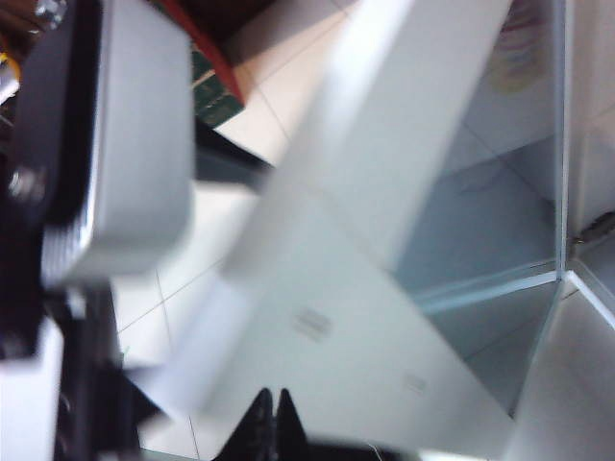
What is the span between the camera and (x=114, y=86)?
9.0cm

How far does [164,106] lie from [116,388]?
94 mm

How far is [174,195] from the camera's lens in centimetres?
9.7

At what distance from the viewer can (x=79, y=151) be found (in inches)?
3.39

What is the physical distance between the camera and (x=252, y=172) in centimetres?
21.1

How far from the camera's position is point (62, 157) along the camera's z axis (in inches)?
3.30

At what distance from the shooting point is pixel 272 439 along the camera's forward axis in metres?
0.081

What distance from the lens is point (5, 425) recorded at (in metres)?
0.137

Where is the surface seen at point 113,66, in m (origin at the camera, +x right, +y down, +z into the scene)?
(-0.042, -0.034, 0.092)

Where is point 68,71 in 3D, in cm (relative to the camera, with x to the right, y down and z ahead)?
(-4.8, -3.1, 8.7)

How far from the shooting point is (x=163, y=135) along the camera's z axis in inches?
3.90

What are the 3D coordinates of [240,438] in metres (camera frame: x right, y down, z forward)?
(-0.013, 0.038, 0.079)

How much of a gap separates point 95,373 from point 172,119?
0.285 ft

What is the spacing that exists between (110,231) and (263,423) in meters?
0.047

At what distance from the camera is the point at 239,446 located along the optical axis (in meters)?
0.078

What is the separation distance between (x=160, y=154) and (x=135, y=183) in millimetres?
11
